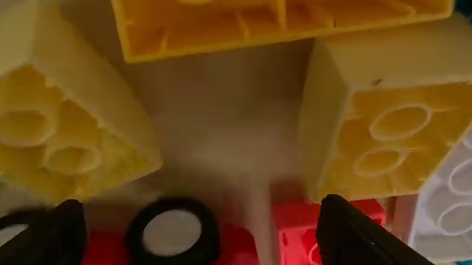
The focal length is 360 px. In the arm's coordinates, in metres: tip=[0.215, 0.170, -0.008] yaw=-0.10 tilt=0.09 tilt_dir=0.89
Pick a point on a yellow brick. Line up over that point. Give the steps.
Yellow brick: pixel (279, 18)
Spot straight below the gripper: (198, 164)
Error right in the picture ≈ 0.017 m
Error up in the picture ≈ 0.051 m
Picture right, in the arm's axes = (cos(yaw), sin(yaw)) = (cos(-0.10), sin(-0.10)) = (0.995, -0.100)
Picture up, in the arm's axes = (-sin(yaw), cos(yaw)) = (0.100, 0.995)
Move = error right × picture right + error up × picture up = 0.017 × (0.995, -0.100) + 0.051 × (0.100, 0.995) = (0.022, 0.049) m
New position = tip + move = (0.215, 0.170) + (0.022, 0.049) = (0.237, 0.219) m
Length of the move = √(0.022² + 0.049²) = 0.054 m
Lined up to begin with (within 0.02 m)? 0.054 ≥ 0.02, so no
